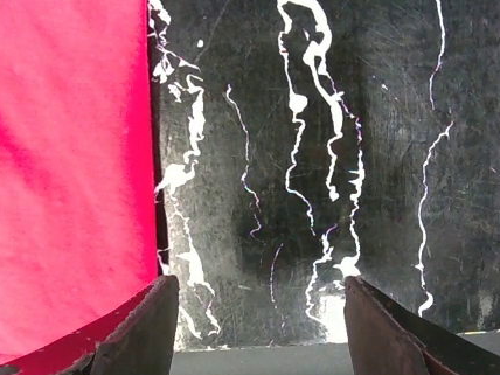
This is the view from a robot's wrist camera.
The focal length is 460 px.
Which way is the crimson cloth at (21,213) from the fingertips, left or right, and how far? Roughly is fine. 98 mm left
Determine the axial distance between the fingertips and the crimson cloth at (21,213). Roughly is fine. 45 mm
